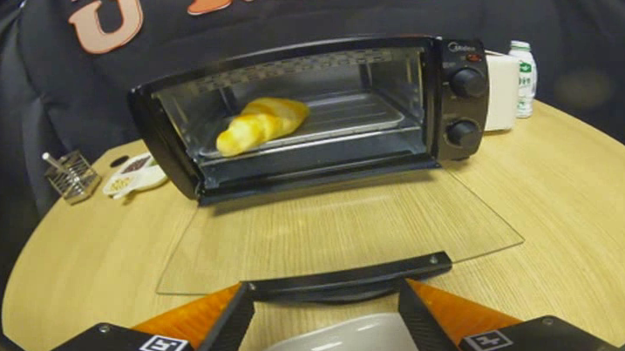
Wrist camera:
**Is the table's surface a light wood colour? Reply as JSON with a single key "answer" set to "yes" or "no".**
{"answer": "yes"}

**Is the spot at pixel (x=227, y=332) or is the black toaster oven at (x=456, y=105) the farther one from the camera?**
The black toaster oven at (x=456, y=105)

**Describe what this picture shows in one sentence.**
A robot gripper with orange and black fingers faces an open black toaster oven on a wooden table, with a yellow, croissant-like piece of bread on the rack inside.

